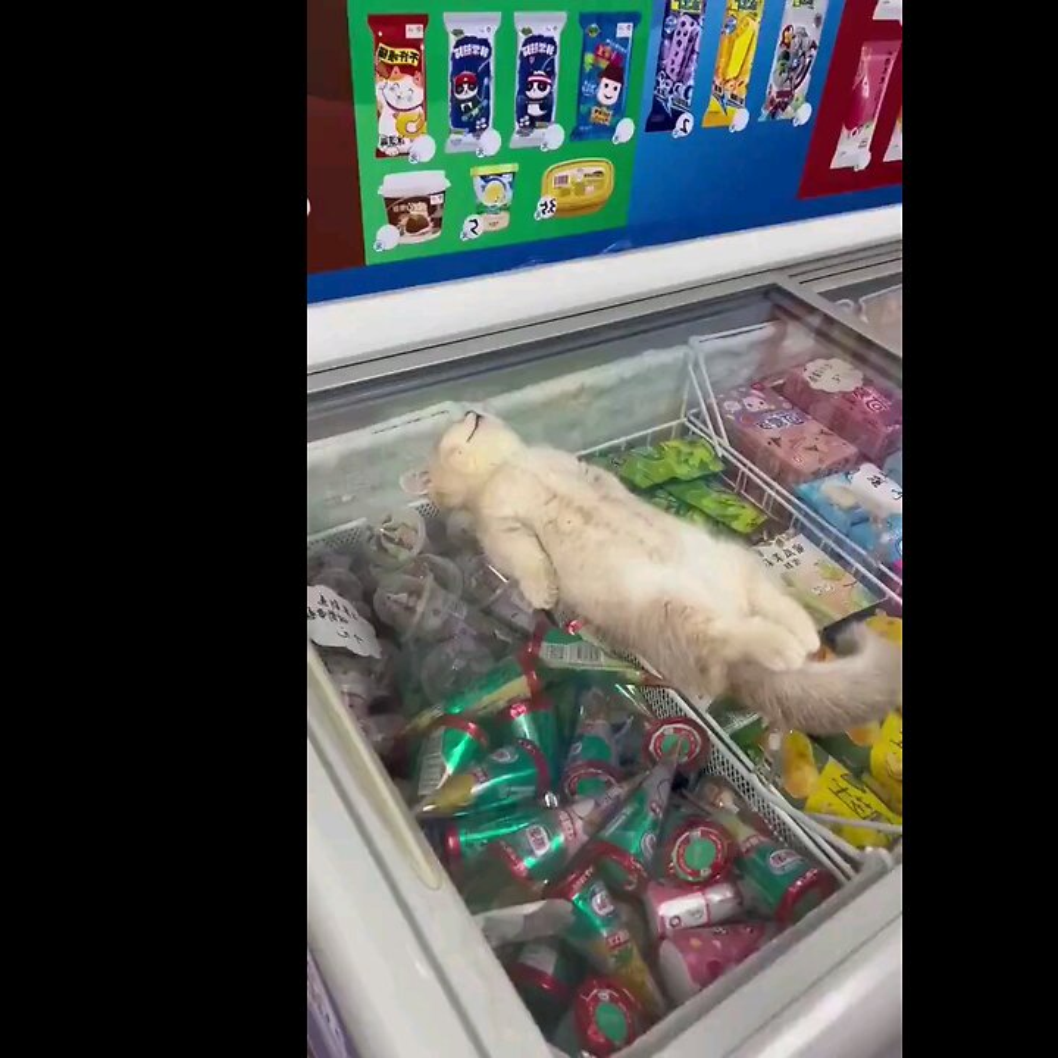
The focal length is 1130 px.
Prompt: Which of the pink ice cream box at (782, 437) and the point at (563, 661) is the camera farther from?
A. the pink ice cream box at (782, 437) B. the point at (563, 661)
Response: A.

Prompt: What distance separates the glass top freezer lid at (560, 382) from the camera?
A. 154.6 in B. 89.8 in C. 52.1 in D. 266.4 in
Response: C.

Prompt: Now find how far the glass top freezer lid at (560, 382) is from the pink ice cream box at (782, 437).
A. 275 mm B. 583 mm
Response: A.

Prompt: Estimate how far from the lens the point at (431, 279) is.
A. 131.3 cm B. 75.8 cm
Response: A.

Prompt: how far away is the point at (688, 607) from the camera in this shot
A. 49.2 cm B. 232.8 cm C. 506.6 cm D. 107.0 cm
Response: D.

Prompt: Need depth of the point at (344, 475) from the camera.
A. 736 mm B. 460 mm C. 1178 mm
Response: C.

